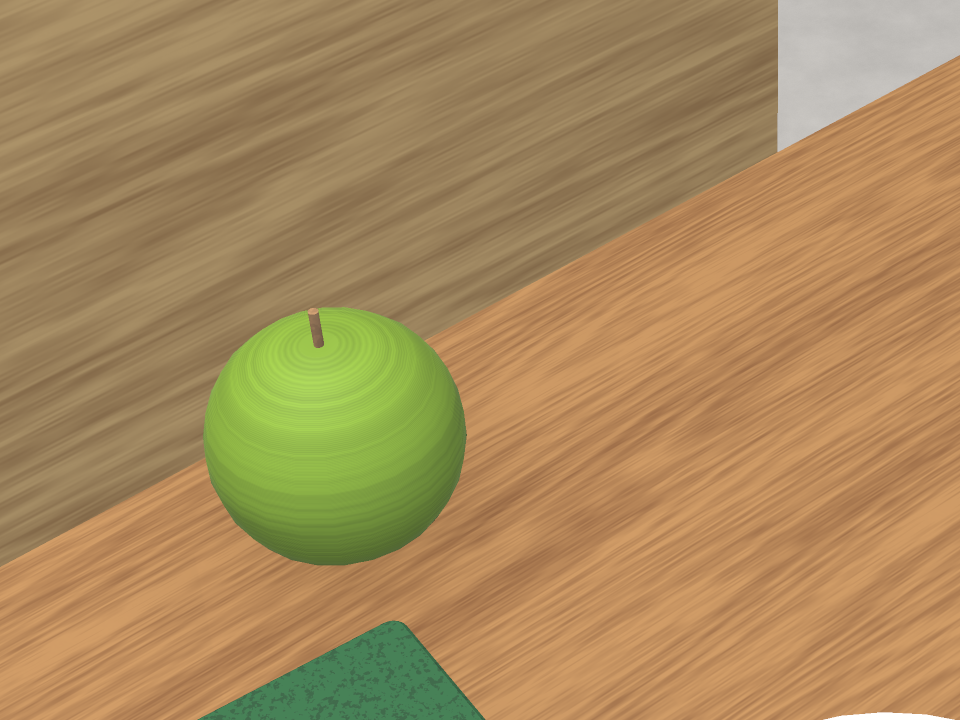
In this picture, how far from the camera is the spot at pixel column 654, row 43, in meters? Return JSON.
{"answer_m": 1.030}
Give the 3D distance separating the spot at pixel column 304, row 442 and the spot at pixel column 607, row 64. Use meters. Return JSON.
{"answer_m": 0.560}
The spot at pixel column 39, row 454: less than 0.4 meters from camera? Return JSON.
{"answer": false}
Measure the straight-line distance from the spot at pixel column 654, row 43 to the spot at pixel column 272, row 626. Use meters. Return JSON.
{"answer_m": 0.574}
